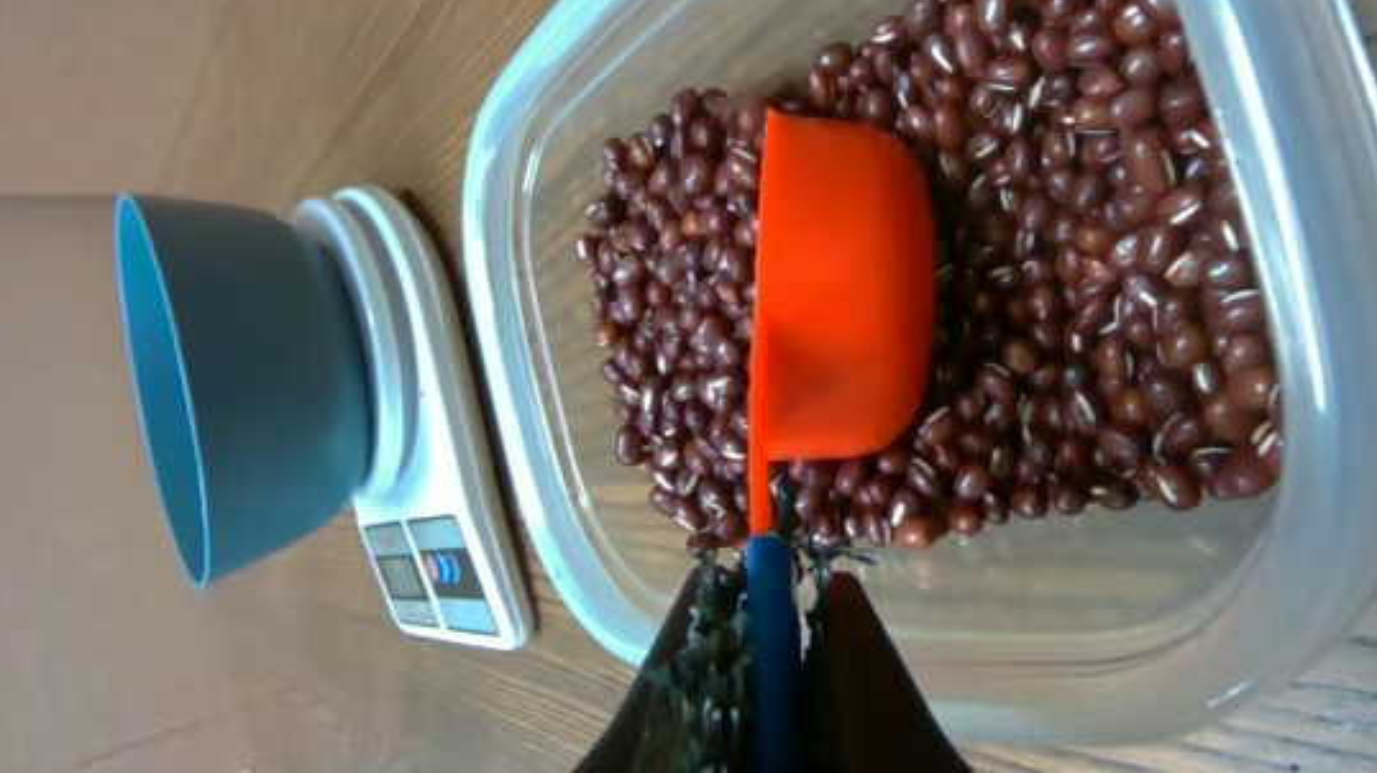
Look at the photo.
How long is the orange-red scoop? A rough figure will do. Answer in a sentence.
The longest visible dimension of the orange-red scoop is 5cm.
The orange-red scoop is how far from the camera? A rough figure will do. Answer in a sentence.
The camera is separated from the orange-red scoop by 12cm.
